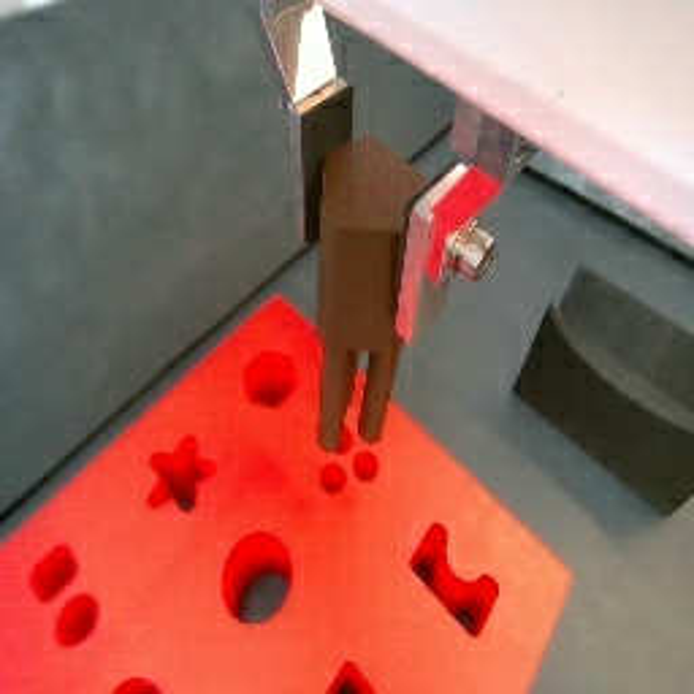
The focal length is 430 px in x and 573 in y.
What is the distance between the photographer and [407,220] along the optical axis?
11.4cm

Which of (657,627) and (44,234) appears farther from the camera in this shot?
(44,234)

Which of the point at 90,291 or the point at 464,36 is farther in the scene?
the point at 90,291

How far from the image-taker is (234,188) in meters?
0.371

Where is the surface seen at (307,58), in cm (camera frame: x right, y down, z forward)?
(-1.0, -6.8, 13.2)

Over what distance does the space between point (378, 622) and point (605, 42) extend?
7.89 inches

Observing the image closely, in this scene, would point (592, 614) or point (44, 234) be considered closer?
point (592, 614)

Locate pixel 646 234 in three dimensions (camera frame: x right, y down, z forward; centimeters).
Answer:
(31.6, -8.9, 43.2)

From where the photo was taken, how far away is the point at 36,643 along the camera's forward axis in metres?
0.201

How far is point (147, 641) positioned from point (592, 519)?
0.281 m

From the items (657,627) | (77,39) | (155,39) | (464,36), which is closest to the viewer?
(464,36)

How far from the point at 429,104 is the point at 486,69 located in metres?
0.481

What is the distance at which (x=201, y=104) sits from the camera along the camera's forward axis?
0.355m

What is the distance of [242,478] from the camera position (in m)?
0.245

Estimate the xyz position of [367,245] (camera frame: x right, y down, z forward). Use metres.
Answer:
(0.008, -0.023, 0.126)

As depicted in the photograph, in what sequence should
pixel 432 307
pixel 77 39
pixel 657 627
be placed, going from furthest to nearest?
1. pixel 77 39
2. pixel 657 627
3. pixel 432 307

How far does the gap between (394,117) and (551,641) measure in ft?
1.314

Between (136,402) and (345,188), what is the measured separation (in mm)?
258

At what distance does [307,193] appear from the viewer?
0.480 ft

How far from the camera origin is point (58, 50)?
0.299 metres

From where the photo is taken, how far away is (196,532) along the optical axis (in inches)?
9.02

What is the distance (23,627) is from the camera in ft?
0.670

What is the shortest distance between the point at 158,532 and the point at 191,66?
0.921 ft
